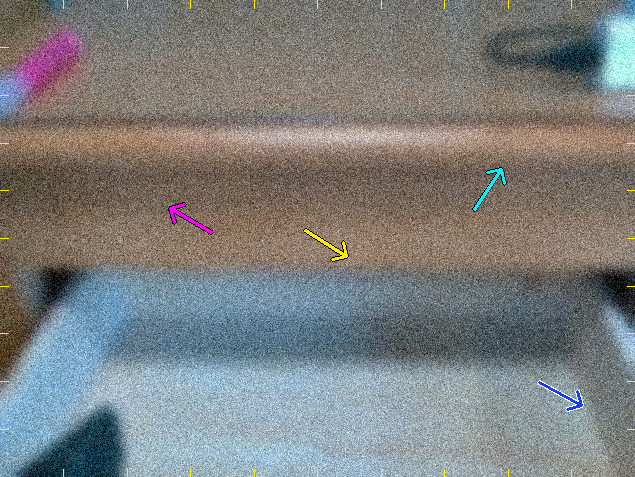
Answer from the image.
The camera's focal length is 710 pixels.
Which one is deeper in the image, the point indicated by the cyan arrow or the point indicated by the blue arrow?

The point indicated by the blue arrow

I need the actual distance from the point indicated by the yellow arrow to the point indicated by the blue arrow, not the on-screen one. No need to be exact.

Approx. 0.19m

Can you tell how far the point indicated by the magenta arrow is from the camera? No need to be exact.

Approx. 0.39m

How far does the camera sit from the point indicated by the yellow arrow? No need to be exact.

Approx. 0.40m

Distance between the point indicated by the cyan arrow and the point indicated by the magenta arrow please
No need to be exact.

Approx. 0.18m

